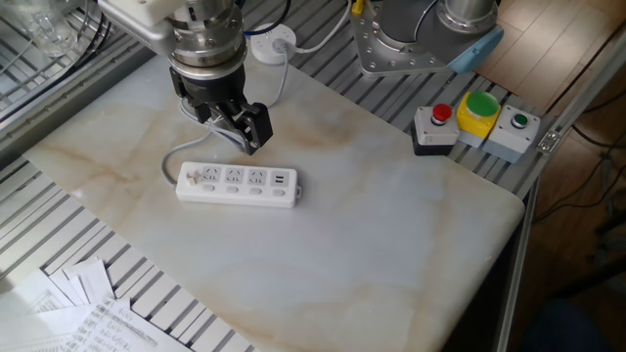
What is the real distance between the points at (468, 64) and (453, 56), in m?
0.032
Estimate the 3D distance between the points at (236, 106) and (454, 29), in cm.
49.1
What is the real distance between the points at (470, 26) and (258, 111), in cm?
48.9
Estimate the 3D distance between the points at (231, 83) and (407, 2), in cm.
53.5
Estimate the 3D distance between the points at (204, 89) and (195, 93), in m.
0.019
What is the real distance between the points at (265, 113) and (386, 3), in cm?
53.2
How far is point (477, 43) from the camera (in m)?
0.841
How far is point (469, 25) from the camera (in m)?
0.818
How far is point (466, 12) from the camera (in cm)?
79.5
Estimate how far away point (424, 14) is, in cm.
89.1
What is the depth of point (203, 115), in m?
0.646
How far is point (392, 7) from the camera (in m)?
0.932
